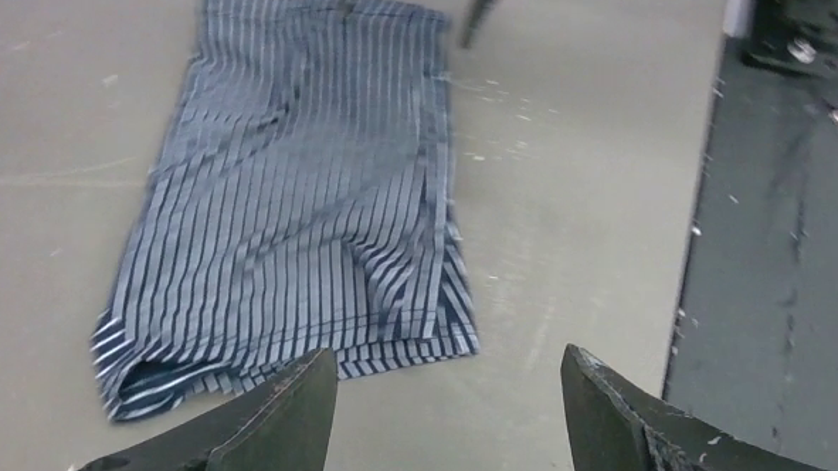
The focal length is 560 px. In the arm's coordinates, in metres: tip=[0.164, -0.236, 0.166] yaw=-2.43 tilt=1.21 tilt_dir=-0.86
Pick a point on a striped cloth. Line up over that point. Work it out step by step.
Striped cloth: pixel (295, 233)
Spot straight below the gripper: (447, 425)
Error right in the image ≈ -0.089 m
Error up in the image ≈ 0.107 m
Image right, in the arm's axes = (cos(yaw), sin(yaw)) = (cos(-2.43), sin(-2.43)) = (-0.757, -0.653)
Image up, in the arm's axes = (-sin(yaw), cos(yaw)) = (0.653, -0.757)
Move = error right × image right + error up × image up = -0.089 × (-0.757, -0.653) + 0.107 × (0.653, -0.757) = (0.137, -0.023) m
Goal = tip + move = (0.164, -0.236) + (0.137, -0.023) = (0.301, -0.259) m
Length of the move = √(0.137² + (-0.023)²) = 0.139 m
Lined up to begin with (within 0.02 m)? 0.139 ≥ 0.02, so no
